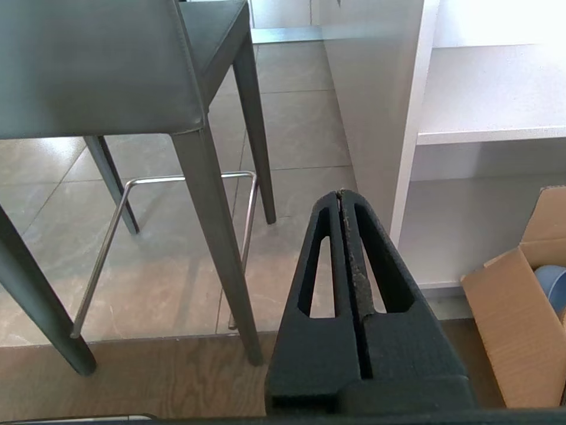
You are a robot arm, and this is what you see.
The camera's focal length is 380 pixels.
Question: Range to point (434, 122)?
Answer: 52.8 cm

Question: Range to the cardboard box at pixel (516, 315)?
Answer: 58.3 cm

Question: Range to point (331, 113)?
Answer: 153.7 cm

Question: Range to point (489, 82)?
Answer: 60.6 cm

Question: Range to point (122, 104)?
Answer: 41.7 cm

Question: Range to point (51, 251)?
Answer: 108.0 cm

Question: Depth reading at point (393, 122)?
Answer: 56.8 cm

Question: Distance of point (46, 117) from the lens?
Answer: 43.2 cm

